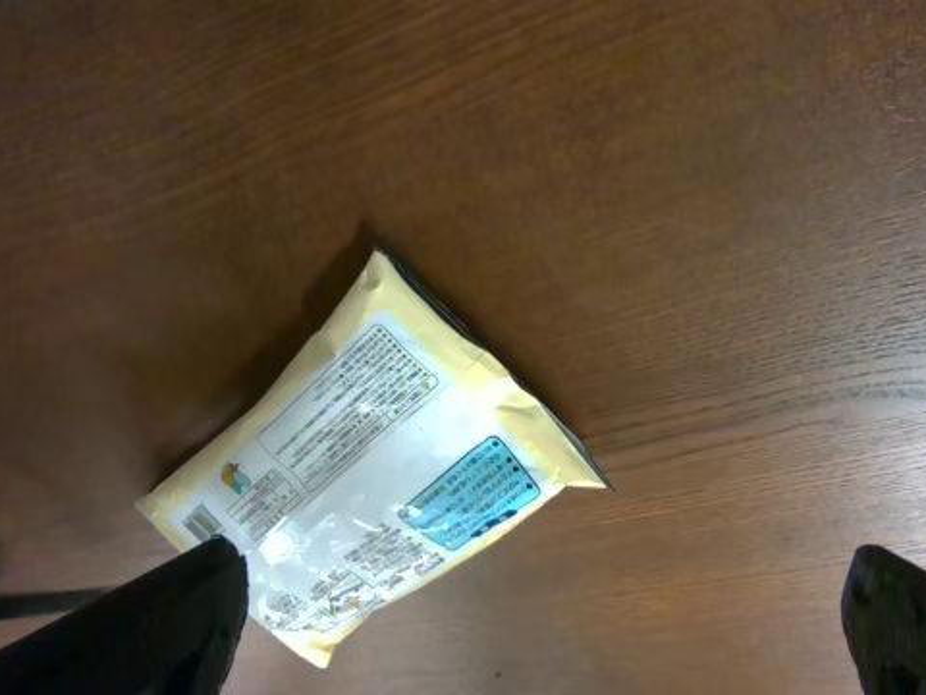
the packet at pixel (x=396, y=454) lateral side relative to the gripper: Left.
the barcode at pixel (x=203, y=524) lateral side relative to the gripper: Left.
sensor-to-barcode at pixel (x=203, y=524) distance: 30.3cm.
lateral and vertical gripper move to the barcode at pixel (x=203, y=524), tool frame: 16.6cm to the left, 13.4cm down.
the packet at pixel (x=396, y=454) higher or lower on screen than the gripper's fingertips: Higher.
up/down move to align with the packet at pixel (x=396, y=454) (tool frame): 8.2cm down.
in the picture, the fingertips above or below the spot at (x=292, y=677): Above.
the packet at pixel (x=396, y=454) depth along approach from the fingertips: 15.2cm.
